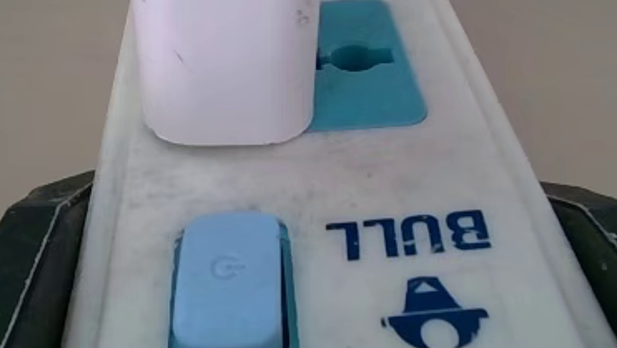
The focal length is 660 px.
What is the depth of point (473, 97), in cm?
9.3
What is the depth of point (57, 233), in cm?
7.6
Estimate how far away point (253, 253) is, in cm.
7.0
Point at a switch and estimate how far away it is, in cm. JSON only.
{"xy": [227, 288], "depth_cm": 6.7}
